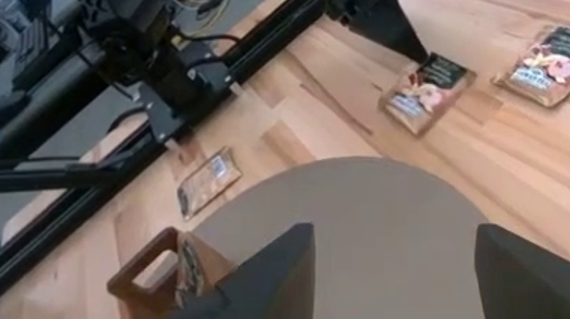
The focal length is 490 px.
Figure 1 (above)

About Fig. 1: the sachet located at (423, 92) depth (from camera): 43.9 cm
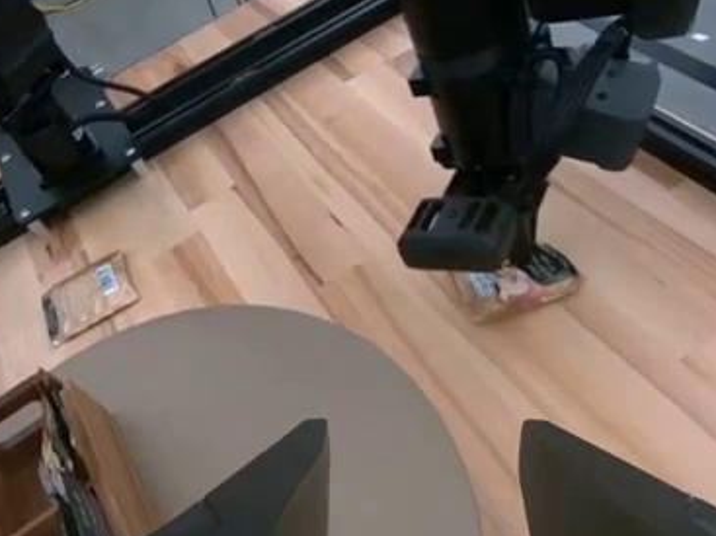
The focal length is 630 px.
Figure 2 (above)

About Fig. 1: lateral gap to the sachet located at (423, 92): right: 5.2 cm
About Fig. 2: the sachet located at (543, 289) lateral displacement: right: 9.7 cm
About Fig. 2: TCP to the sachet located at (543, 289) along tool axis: 28.5 cm
